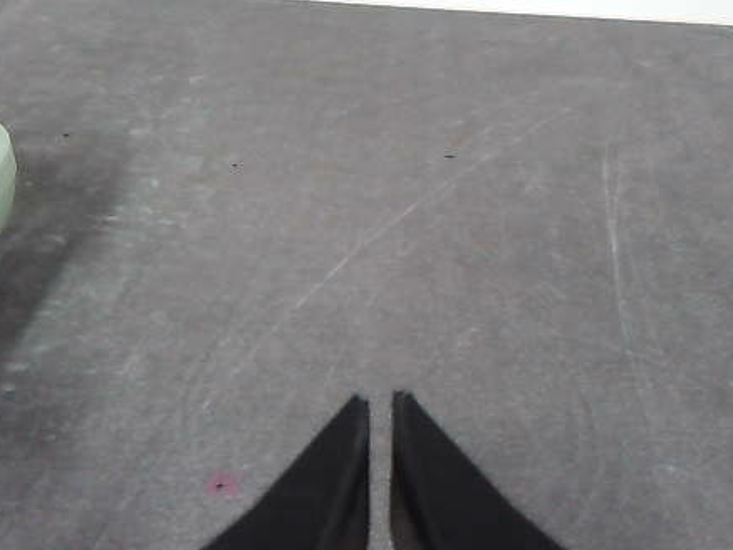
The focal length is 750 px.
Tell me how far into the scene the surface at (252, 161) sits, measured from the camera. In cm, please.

42.3 cm

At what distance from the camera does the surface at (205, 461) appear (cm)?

25.7 cm

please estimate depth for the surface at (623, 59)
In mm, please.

591 mm

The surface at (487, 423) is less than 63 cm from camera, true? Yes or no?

yes

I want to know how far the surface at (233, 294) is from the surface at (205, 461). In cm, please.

8.9 cm

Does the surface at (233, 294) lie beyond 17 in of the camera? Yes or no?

no

